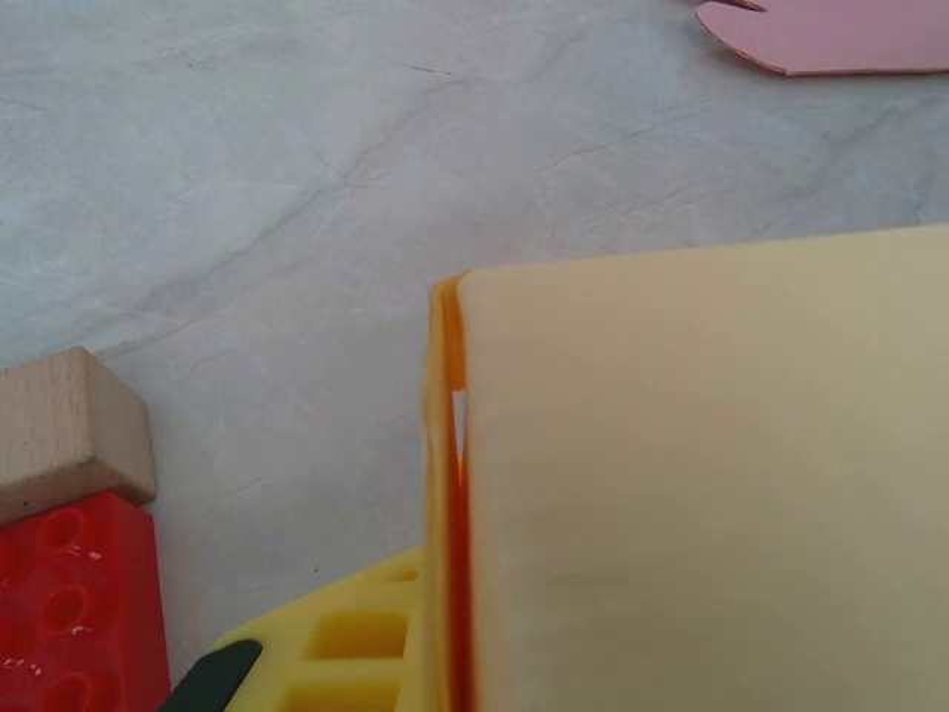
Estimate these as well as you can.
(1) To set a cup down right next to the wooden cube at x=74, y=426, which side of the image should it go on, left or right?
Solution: Left.
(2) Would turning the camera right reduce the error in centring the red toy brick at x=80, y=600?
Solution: No.
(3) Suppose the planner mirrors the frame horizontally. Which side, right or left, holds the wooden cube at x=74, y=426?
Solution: Right.
